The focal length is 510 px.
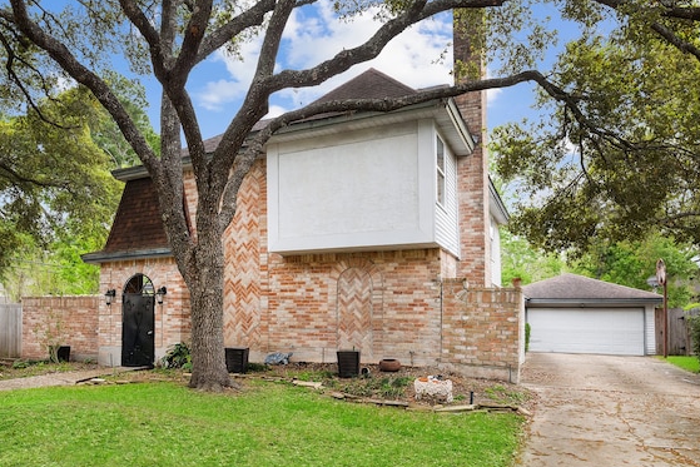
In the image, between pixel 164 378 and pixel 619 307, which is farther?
pixel 619 307

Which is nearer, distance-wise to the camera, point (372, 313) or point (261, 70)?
point (261, 70)

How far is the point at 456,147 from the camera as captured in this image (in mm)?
12611

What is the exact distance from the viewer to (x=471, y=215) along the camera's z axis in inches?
528

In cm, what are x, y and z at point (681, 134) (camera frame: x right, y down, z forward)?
(685, -205, 1074)

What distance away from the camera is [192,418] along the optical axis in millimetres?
6539

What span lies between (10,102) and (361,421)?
41.6 feet

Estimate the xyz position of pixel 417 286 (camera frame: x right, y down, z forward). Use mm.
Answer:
(1486, 1160, 11300)

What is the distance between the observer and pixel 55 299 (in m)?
15.6

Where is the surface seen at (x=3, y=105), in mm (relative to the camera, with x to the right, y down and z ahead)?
(-9515, -3503, 13614)

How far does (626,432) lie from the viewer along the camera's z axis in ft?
23.7

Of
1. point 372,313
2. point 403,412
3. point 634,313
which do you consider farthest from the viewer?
point 634,313

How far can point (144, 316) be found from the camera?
44.9 feet

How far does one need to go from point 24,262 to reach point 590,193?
28.5 meters

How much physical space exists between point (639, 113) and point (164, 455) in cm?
959

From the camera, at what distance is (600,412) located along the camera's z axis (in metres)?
8.53

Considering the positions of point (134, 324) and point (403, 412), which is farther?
point (134, 324)

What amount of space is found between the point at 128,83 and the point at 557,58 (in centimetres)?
1090

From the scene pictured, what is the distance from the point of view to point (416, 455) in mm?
5644

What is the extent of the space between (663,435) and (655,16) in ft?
18.6

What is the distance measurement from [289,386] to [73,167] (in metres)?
10.1

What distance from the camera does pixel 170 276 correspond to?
13363 mm

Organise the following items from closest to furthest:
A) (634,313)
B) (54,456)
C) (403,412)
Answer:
(54,456), (403,412), (634,313)
